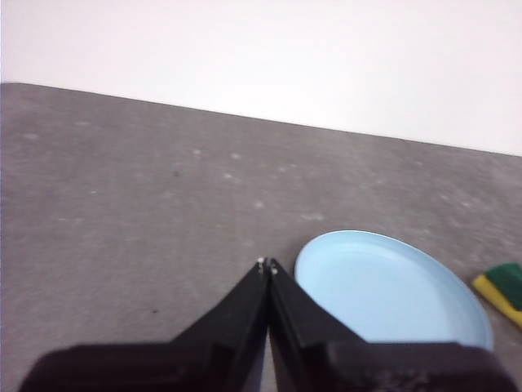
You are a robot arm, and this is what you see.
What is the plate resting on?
A speckled grey-brown surface

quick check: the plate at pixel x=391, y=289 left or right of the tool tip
right

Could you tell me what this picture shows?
A dark robot gripper reaches over a speckled grey-brown surface where a pale blue plate lies near a green and yellow object at the right edge.

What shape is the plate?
The plate is round.

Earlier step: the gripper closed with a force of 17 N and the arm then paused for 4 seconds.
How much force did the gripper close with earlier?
17 N

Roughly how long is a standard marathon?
About 42 kilometres

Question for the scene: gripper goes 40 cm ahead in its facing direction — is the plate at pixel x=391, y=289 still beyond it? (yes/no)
no

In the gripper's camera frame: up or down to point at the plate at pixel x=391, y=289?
down

